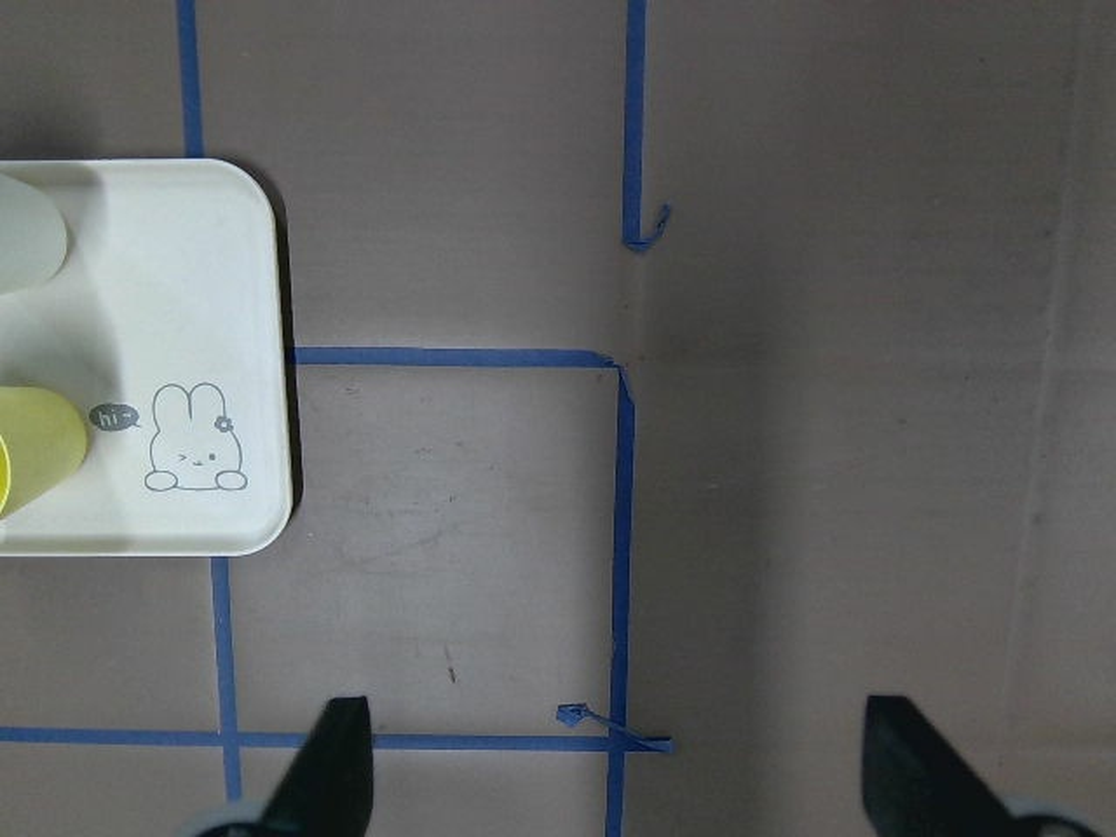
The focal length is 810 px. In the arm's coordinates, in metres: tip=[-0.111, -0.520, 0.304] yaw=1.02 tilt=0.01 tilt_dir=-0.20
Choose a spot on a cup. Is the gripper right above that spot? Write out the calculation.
Cup: at (44, 440)
Where the gripper would land: (585, 454)
Gap right in the picture ~ -0.281 m
Gap up in the picture ~ 0.021 m
Picture right, in the arm's axes = (cos(yaw), sin(yaw)) = (cos(1.02), sin(1.02)) = (0.523, 0.852)
Picture up, in the arm's axes = (-sin(yaw), cos(yaw)) = (-0.852, 0.523)
Move = gap right * picture right + gap up * picture up = -0.281 * (0.523, 0.852) + 0.021 * (-0.852, 0.523) = (-0.165, -0.228) m
Target = tip + move = (-0.111, -0.520) + (-0.165, -0.228) = (-0.276, -0.748) m
Distance to move = sqrt((-0.165)**2 + (-0.228)**2) = 0.281 m
Lined up (within 0.02 m)? 0.281 >= 0.02, so no
